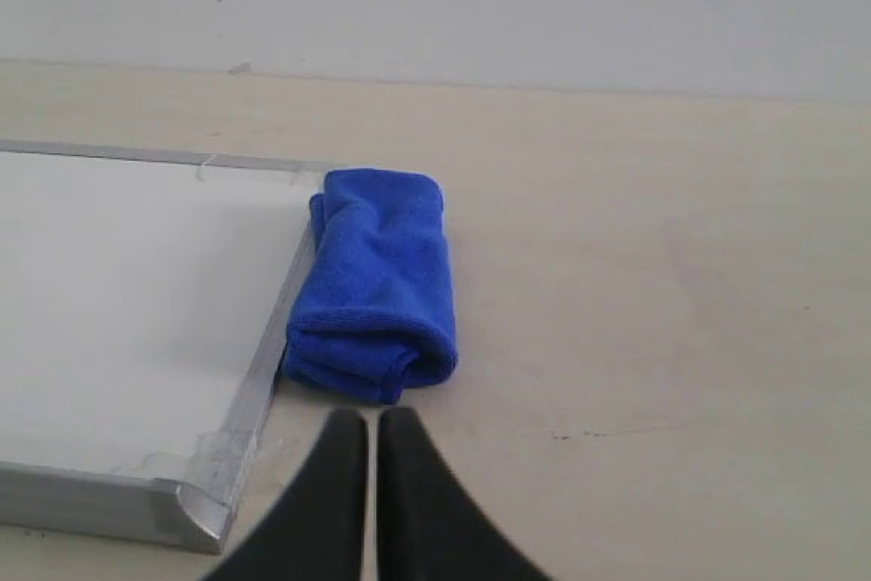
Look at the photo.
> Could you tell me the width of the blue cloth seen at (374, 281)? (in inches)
Maybe 2.9 in.
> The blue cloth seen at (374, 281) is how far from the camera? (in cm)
Maybe 37.5 cm.
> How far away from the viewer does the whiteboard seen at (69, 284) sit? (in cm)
Depth: 42.6 cm.
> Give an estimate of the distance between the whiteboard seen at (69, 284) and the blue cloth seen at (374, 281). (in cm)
I'd say 18.1 cm.
